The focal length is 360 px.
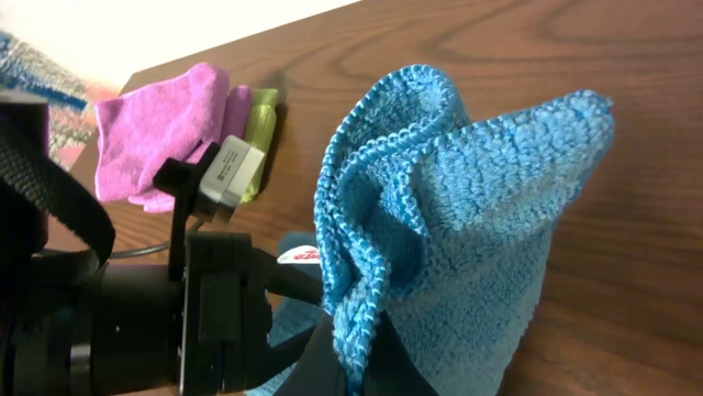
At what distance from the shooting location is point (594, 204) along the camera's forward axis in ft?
0.640

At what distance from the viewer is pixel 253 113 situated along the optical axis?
379 millimetres

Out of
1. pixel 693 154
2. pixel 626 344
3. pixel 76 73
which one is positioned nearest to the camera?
pixel 626 344

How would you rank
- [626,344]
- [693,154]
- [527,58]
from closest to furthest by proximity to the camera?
1. [626,344]
2. [693,154]
3. [527,58]

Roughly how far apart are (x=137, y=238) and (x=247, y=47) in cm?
31.1

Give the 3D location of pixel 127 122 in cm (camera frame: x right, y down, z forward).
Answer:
(-24.0, -8.0, 38.5)

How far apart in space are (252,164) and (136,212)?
355 millimetres

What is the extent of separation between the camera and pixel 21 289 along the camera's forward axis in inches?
5.25

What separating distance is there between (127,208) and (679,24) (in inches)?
23.16

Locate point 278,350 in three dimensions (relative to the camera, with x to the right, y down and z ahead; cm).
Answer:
(-3.4, 7.4, 17.1)

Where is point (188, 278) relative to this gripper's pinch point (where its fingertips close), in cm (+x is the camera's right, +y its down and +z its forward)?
(-6.2, -0.3, 4.3)

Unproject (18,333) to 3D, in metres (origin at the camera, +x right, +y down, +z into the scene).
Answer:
(-0.118, 0.049, 0.127)

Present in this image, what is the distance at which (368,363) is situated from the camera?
6.4 cm

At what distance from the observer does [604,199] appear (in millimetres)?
194

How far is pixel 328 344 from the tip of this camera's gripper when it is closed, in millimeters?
25

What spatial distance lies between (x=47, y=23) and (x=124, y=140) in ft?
2.053

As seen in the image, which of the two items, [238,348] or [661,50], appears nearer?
[238,348]

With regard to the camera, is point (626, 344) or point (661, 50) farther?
point (661, 50)

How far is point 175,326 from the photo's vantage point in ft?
0.478

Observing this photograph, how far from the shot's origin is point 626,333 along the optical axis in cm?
16.4

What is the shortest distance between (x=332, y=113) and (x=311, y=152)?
0.046m

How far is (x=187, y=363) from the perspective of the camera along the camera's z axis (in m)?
0.126

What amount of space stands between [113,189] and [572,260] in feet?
1.308

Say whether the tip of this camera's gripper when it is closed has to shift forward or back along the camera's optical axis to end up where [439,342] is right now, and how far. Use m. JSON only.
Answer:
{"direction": "forward", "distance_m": 0.023}

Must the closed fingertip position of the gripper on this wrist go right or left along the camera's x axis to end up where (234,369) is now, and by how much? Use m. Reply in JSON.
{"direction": "left", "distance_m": 0.046}

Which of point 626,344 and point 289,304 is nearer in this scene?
point 626,344

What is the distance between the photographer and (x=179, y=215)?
0.177 metres
